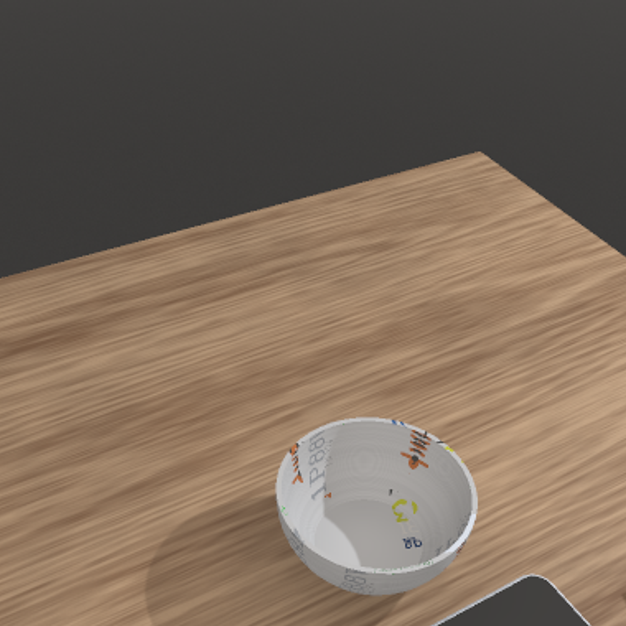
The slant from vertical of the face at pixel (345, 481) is 37 deg.
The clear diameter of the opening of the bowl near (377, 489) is 8.2 centimeters.
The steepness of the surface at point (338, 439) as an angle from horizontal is 81 deg.
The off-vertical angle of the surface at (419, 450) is 11 deg.
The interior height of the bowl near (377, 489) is 3.7 centimeters.
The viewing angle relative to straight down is 52 deg.
